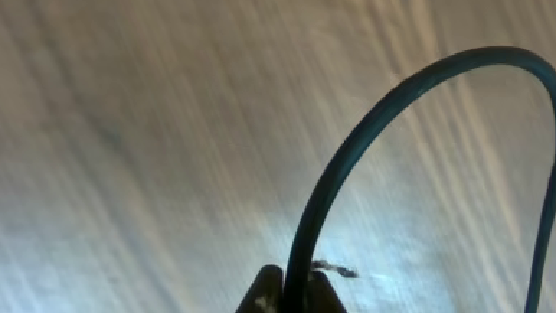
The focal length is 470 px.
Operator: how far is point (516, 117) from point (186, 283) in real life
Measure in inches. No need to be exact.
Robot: 7
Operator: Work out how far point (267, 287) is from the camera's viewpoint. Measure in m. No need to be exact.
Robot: 0.08
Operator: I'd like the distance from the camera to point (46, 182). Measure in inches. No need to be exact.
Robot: 9
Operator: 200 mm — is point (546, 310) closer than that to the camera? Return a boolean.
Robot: False
